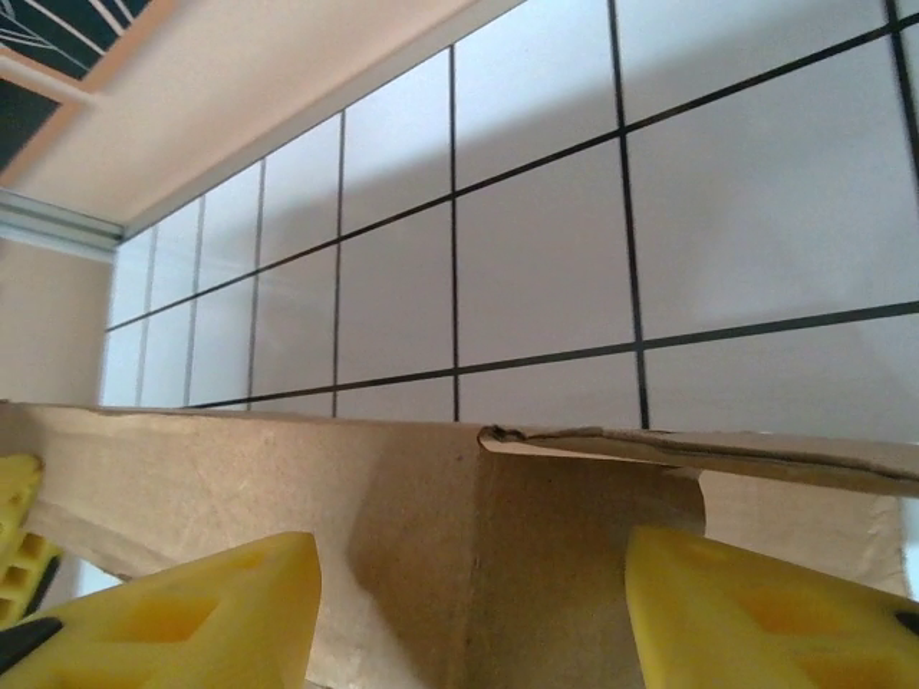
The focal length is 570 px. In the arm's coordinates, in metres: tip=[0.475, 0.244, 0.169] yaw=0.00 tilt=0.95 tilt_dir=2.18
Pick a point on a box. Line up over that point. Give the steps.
Box: at (470, 538)
Where the gripper would land: (471, 559)
Error right in the picture ≈ 0.007 m
Error up in the picture ≈ 0.004 m
Picture right, in the arm's axes = (cos(yaw), sin(yaw)) = (cos(0.00), sin(0.00)) = (1.000, 0.000)
Picture up, in the arm's axes = (-sin(yaw), cos(yaw)) = (0.000, 1.000)
Move = error right × picture right + error up × picture up = 0.007 × (1.000, 0.000) + 0.004 × (0.000, 1.000) = (0.007, 0.004) m
Goal = tip + move = (0.475, 0.244) + (0.007, 0.004) = (0.482, 0.248) m
Length of the move = √(0.007² + 0.004²) = 0.008 m
Already lined up (within 0.02 m)? 0.008 < 0.02, so yes
